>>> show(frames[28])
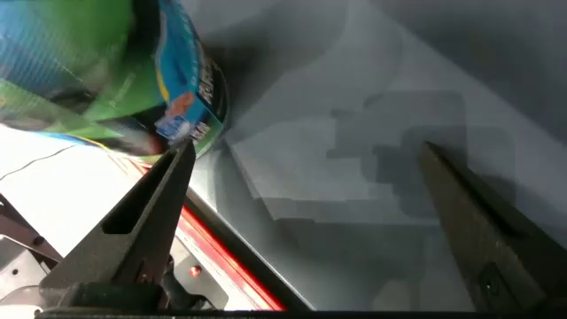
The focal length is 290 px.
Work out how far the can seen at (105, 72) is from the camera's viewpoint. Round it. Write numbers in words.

Seven centimetres

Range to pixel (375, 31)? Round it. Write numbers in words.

Fifteen centimetres

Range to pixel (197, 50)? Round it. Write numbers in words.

Eleven centimetres

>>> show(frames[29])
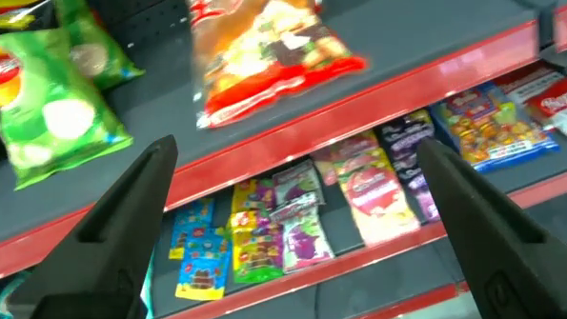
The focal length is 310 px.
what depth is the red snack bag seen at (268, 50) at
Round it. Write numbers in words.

Thirty-one centimetres

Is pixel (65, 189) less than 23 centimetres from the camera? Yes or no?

No

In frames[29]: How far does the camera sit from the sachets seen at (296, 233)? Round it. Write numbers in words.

Sixty-six centimetres

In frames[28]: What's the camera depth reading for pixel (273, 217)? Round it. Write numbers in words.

Fourteen centimetres

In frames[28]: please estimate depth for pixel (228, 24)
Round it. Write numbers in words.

Sixteen centimetres

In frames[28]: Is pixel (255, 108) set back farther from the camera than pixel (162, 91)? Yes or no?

Yes

